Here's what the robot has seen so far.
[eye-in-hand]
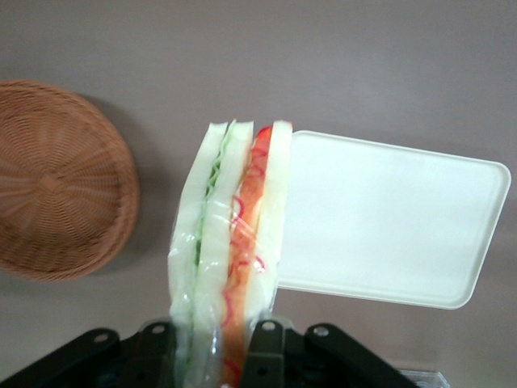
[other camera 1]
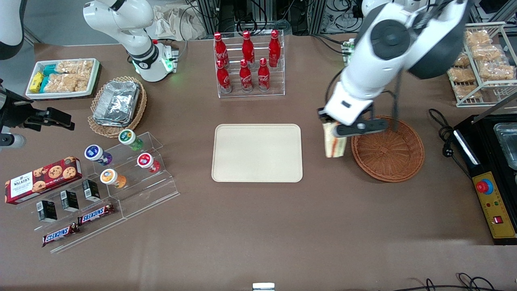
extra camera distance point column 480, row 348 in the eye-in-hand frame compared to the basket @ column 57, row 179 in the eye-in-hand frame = 95 millimetres
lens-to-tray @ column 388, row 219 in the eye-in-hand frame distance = 520 millimetres
